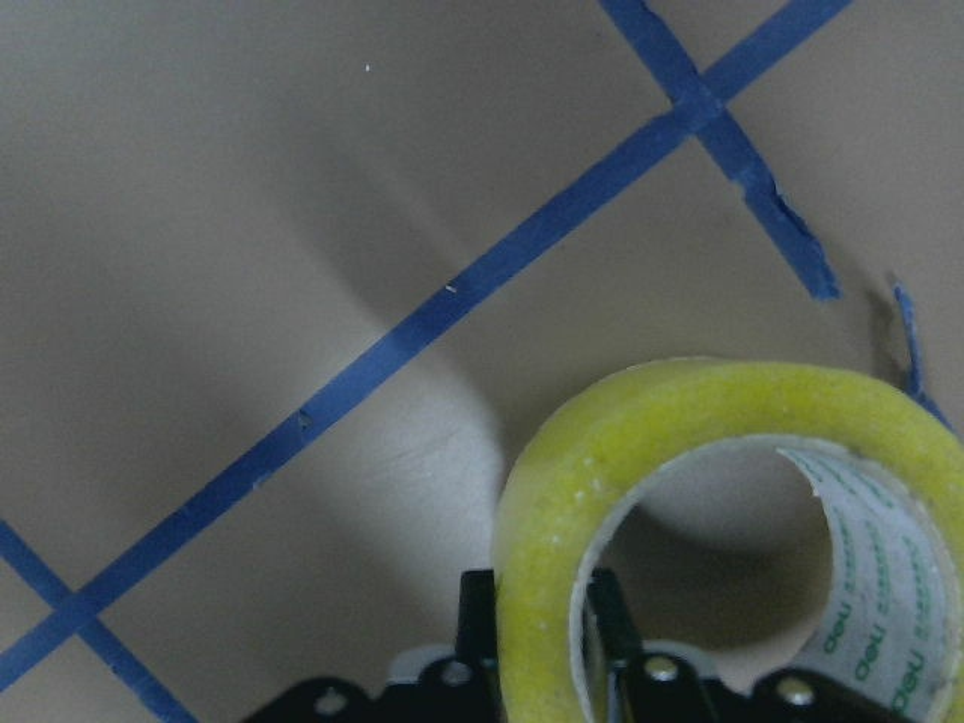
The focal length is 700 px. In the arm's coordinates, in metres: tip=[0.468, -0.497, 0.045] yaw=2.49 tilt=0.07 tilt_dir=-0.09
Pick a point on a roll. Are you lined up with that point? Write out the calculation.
Roll: at (881, 463)
Spot straight below the gripper: (537, 615)
Error right in the image ~ 0.067 m
Error up in the image ~ 0.040 m
Image right, in the arm's axes = (cos(yaw), sin(yaw)) = (cos(2.49), sin(2.49)) = (-0.795, 0.606)
Image up, in the arm's axes = (-sin(yaw), cos(yaw)) = (-0.606, -0.795)
Move = error right * image right + error up * image up = 0.067 * (-0.795, 0.606) + 0.040 * (-0.606, -0.795) = (-0.078, 0.009) m
Goal = tip + move = (0.468, -0.497) + (-0.078, 0.009) = (0.390, -0.488) m
Length of the move = sqrt((-0.078)**2 + 0.009**2) = 0.079 m
Lined up (within 0.02 m)? 0.079 >= 0.02, so no
